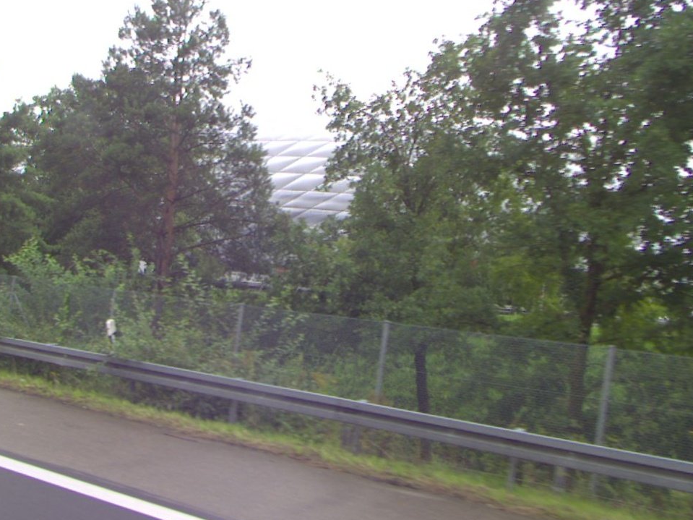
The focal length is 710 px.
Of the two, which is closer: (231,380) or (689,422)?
(231,380)

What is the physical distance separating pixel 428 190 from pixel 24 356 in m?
13.6

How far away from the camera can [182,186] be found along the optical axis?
2085 cm

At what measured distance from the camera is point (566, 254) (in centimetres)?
1394

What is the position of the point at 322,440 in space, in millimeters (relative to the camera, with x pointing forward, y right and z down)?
(10236, -351, 2511)

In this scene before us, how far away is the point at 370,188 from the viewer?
67.3 feet

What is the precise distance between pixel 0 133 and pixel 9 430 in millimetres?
17327

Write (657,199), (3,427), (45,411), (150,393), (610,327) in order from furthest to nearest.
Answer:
(610,327), (657,199), (150,393), (45,411), (3,427)

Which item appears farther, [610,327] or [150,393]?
[610,327]

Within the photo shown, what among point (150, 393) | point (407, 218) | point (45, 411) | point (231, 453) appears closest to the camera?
point (231, 453)

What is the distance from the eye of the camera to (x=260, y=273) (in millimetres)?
19669

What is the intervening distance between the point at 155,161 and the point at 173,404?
7147 mm

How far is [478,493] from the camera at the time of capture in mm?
8290

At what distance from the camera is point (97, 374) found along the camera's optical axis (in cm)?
1202

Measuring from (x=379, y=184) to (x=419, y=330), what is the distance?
5101mm

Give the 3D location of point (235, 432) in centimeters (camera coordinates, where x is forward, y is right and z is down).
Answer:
(969, -154, 231)

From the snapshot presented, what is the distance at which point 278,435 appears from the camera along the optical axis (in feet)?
32.1

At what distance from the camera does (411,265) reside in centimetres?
1945

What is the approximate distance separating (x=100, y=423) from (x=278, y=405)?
2473 mm

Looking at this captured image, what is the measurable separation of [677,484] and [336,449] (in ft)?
12.7

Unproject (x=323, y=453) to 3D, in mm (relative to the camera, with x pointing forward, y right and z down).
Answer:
(9247, -307, 2431)

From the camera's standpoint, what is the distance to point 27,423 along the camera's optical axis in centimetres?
824
